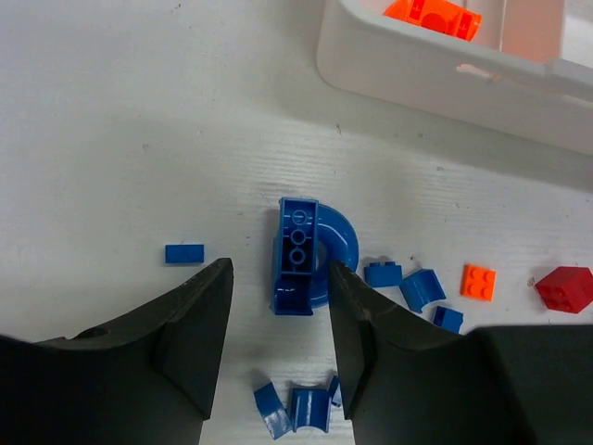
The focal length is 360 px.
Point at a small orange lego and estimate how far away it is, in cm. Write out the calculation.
Location: (478, 278)
Edge pixels: (475, 298), (481, 267)
Span in pixels = sqrt((481 - 475)^2 + (298 - 267)^2) = 32 px
True span ≈ 1.6 cm
Depth = focal length * true span / span in pixels = 360 * 1.6 / 32 = 18.0 cm
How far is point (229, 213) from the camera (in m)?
0.16
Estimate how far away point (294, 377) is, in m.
0.17
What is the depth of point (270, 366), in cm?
16.3
